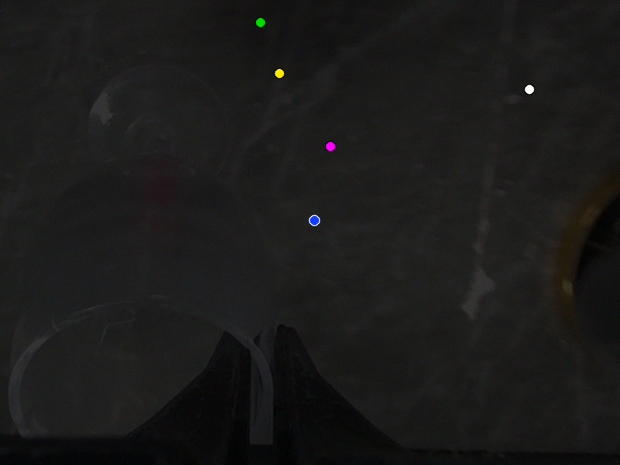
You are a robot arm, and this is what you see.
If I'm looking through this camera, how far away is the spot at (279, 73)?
364 millimeters

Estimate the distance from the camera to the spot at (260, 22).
357 millimeters

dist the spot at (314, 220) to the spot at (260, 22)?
129 millimeters

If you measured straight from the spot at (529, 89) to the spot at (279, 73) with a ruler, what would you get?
160 millimeters

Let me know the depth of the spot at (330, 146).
375 millimeters

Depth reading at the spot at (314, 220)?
384 millimeters

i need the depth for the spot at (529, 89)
378 millimeters

